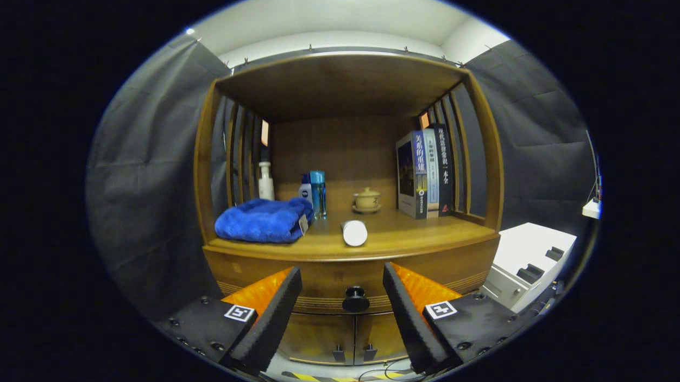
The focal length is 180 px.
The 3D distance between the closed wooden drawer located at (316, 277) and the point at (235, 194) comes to 0.312 m.
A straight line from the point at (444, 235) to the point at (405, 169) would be 0.276 m long.
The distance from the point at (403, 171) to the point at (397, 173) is 0.065 m.
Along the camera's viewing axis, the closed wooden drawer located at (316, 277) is 0.232 m out.
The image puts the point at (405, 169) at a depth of 0.490 m.
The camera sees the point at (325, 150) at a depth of 0.629 m.
